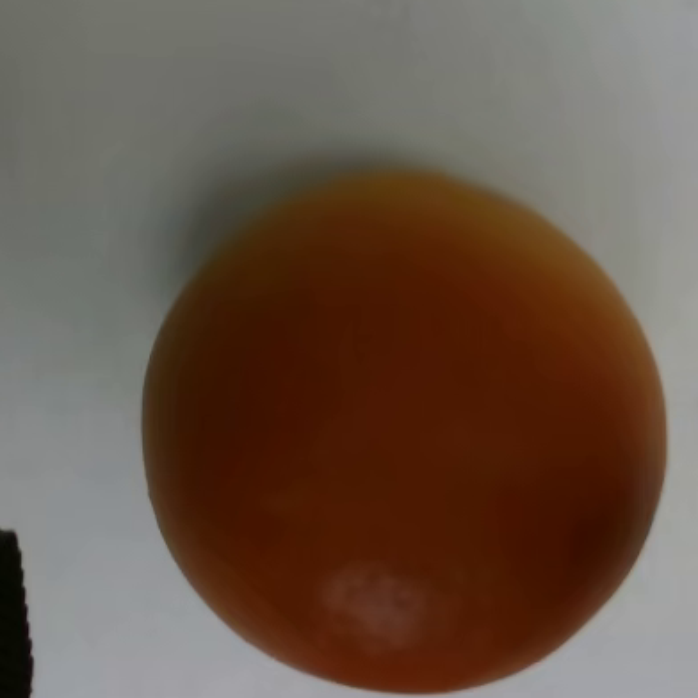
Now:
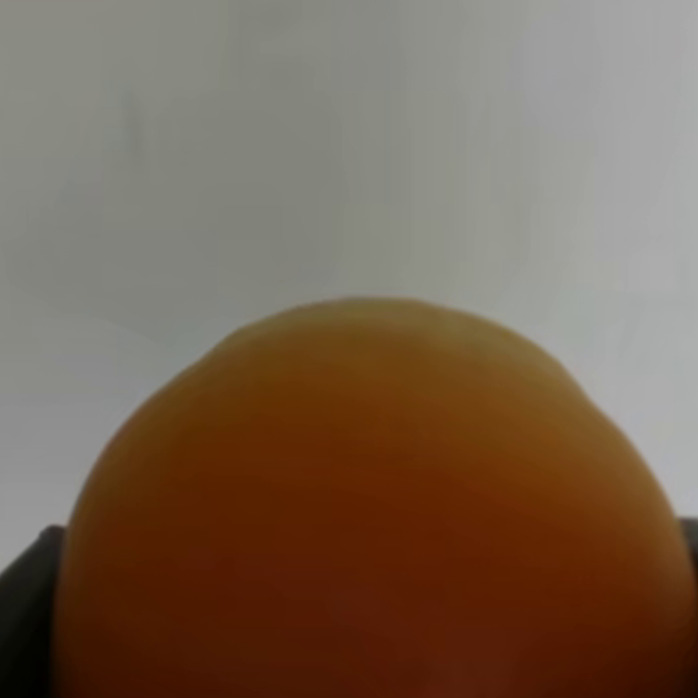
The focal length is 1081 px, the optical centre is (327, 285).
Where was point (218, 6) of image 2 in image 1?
out of view
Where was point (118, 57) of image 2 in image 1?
out of view
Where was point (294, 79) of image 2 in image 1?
out of view
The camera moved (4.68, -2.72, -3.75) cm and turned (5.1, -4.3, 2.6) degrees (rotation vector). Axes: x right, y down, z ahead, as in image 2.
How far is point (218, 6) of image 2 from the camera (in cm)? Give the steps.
Match in image 1: out of view, so can't triangulate
Depth by eye ~ 16.1 cm
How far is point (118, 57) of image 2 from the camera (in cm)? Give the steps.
Match in image 1: out of view, so can't triangulate
Depth by eye ~ 16.5 cm
